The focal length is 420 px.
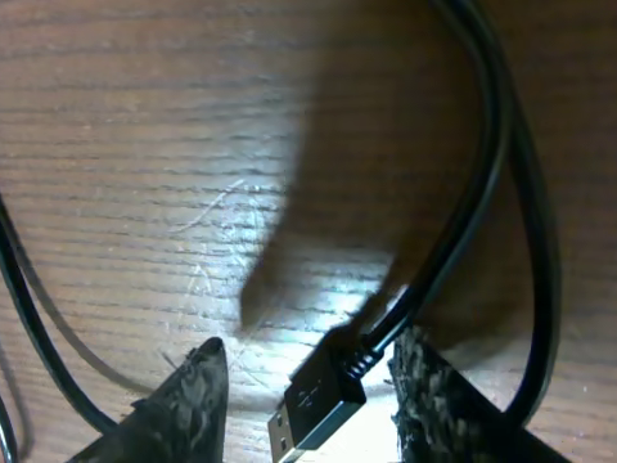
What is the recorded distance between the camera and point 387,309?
93 millimetres

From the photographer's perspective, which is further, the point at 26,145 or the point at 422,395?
the point at 26,145

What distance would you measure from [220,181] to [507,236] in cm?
5.9

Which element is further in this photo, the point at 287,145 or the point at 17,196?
the point at 17,196

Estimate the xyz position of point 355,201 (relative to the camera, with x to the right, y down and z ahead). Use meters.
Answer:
(0.009, -0.006, 0.085)

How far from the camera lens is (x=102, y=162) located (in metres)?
0.10

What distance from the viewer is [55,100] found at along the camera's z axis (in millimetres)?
91

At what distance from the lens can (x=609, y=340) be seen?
8.5 centimetres

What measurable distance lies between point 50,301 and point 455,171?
0.370ft

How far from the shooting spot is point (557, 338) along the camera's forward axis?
86 millimetres

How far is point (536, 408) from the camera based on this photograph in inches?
3.62

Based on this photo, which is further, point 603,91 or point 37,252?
point 37,252

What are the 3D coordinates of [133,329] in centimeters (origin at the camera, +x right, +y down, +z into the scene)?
(-4.8, 2.7, 11.4)

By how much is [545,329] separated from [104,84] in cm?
10.5

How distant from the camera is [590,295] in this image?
8.2cm

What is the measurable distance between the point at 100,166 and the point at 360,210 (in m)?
0.06

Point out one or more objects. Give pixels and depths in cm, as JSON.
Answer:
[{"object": "USB plug", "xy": [324, 401], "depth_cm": 9.2}]

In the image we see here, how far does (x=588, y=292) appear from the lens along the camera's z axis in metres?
0.08
